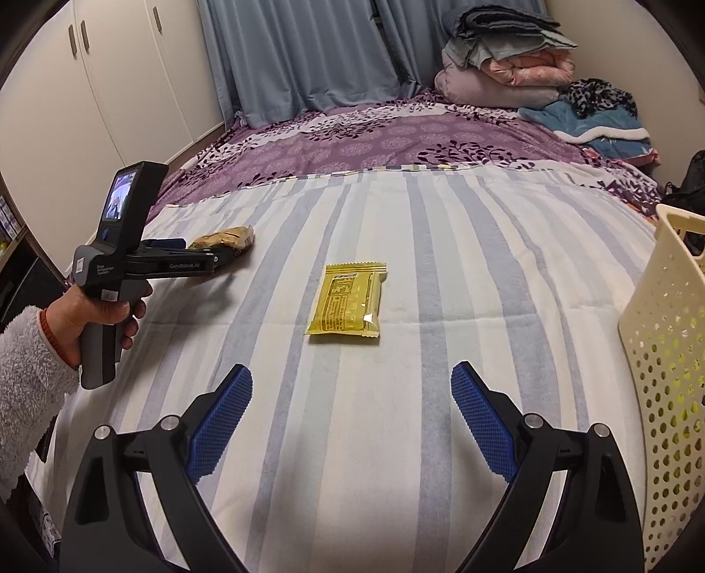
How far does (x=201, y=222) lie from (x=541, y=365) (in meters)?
0.529

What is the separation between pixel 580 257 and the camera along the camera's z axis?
7.60 inches

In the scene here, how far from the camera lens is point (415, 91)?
106.1 cm

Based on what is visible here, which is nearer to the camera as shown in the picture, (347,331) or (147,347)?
(347,331)

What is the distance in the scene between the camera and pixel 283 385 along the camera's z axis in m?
0.179

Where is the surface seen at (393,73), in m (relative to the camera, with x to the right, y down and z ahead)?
(0.200, -1.034, 0.974)

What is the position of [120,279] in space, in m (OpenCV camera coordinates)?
(-0.187, -0.009, 0.160)

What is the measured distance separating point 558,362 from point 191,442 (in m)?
0.203

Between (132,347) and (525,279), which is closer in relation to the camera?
(525,279)

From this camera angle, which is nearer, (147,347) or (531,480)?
(531,480)

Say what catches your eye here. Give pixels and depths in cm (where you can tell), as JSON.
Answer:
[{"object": "purple floral cover", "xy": [375, 137], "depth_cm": 74.6}, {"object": "cream perforated basket", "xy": [666, 344]}, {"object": "yellow snack packet", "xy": [348, 302], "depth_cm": 20.2}, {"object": "striped sheet", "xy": [441, 247], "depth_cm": 24.5}]

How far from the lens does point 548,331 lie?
15.7cm

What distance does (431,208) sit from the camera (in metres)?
0.302

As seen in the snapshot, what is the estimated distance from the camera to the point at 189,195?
746 mm

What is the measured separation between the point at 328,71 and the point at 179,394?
4.781 feet

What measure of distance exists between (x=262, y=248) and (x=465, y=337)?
23.9 cm

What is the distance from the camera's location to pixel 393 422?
0.147 meters

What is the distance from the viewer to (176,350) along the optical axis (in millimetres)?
223
